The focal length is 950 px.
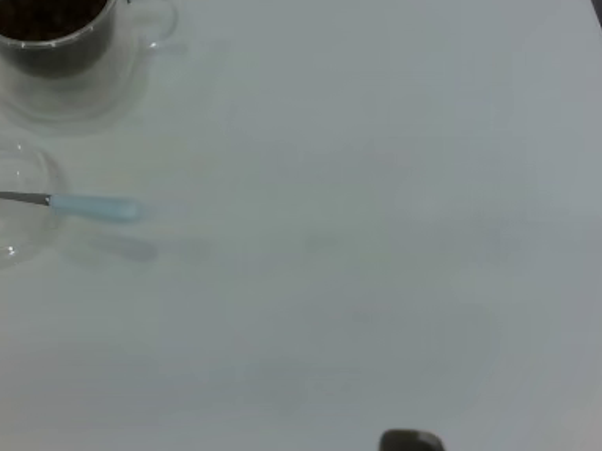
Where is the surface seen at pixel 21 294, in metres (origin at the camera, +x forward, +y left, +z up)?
(0.536, 0.159, -0.039)

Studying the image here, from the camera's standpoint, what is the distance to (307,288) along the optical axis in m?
0.54

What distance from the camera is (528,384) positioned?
51.2 cm

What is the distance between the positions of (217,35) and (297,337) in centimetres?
23.3

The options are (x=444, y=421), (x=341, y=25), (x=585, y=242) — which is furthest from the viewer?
(x=341, y=25)

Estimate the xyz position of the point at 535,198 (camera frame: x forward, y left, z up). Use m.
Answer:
(0.577, -0.138, 0.016)

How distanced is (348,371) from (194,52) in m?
0.25

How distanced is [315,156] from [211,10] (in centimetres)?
14.4

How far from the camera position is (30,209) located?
0.57 metres

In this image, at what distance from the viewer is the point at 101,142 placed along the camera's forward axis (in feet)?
1.96

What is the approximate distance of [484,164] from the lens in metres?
0.59

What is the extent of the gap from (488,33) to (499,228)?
15.6 cm

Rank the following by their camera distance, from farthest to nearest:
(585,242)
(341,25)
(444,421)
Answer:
(341,25) > (585,242) > (444,421)

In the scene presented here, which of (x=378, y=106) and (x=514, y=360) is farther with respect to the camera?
(x=378, y=106)

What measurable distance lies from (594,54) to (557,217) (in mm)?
135

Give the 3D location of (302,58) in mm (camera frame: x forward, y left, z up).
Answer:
(636, -1, 111)

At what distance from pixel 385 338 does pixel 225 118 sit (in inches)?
7.12

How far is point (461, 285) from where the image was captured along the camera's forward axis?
0.54m

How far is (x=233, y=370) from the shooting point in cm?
51.2

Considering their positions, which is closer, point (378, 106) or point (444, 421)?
point (444, 421)

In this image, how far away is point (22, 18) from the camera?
0.58 meters

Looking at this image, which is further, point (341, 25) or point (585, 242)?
point (341, 25)

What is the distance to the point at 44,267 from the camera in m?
0.55
